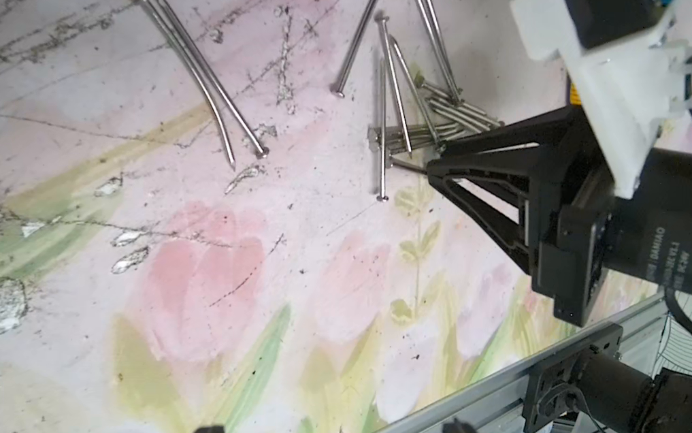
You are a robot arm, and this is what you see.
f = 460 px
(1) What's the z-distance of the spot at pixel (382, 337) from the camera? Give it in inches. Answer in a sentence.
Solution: The spot at pixel (382, 337) appears at a camera distance of 11.9 inches.
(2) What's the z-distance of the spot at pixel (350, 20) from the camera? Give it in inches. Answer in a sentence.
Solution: The spot at pixel (350, 20) appears at a camera distance of 8.6 inches.
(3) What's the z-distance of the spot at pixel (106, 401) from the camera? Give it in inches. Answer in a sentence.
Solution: The spot at pixel (106, 401) appears at a camera distance of 7.7 inches.
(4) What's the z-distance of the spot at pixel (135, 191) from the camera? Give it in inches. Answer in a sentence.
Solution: The spot at pixel (135, 191) appears at a camera distance of 7.0 inches.
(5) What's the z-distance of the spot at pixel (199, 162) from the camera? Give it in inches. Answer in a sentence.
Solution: The spot at pixel (199, 162) appears at a camera distance of 7.5 inches.
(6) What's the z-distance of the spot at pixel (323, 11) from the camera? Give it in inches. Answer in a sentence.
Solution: The spot at pixel (323, 11) appears at a camera distance of 8.2 inches.
